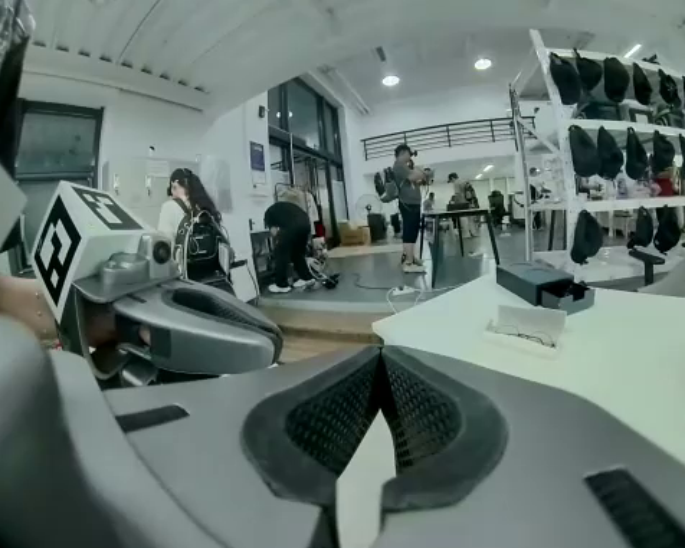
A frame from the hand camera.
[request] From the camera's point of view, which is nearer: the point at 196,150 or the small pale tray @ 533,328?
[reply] the small pale tray @ 533,328
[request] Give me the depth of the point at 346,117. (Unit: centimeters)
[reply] 536.5 cm
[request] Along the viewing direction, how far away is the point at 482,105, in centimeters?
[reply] 423.9 cm
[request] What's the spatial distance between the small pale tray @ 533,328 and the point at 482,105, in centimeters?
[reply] 710.7 cm
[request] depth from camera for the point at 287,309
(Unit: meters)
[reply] 2.342 m
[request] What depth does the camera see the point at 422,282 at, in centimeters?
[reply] 227.2 cm
